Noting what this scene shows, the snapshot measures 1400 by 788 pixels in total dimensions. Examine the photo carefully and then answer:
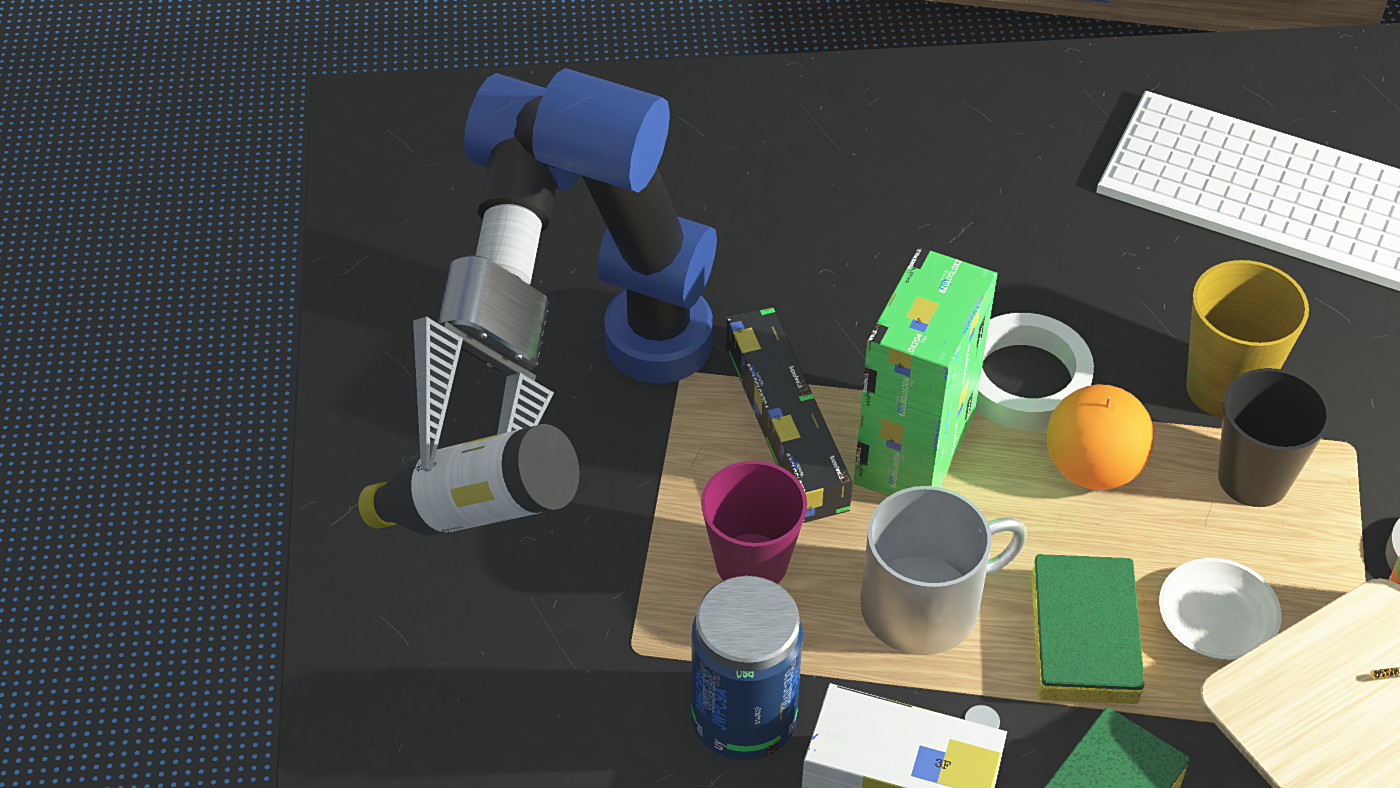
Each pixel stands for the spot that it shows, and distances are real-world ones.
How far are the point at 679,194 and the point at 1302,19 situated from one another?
1.459m

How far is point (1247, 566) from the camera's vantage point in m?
1.635

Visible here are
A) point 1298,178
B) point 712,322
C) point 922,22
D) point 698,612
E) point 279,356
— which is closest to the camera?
point 698,612

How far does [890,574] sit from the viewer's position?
5.002 feet

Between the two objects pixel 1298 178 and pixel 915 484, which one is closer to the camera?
pixel 915 484

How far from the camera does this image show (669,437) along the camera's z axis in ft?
5.611

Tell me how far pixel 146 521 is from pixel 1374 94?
1.513m

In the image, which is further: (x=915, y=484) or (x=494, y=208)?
(x=915, y=484)

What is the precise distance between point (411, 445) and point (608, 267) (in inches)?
8.29

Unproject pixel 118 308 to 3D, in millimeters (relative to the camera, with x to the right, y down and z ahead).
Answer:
(-765, -112, 2866)

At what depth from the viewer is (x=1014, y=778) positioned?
59.90 inches

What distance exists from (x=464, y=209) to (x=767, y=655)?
0.600 meters

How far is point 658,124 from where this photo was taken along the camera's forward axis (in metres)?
1.467

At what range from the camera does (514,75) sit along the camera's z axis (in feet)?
6.477

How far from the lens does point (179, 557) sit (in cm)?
261.5

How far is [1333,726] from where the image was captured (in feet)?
4.787

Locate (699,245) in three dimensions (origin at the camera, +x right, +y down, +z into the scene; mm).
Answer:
(0, -113, 1656)

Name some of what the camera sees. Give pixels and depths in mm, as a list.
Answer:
- bowl (1219, 607): 1606 mm
- mug (929, 553): 1630 mm
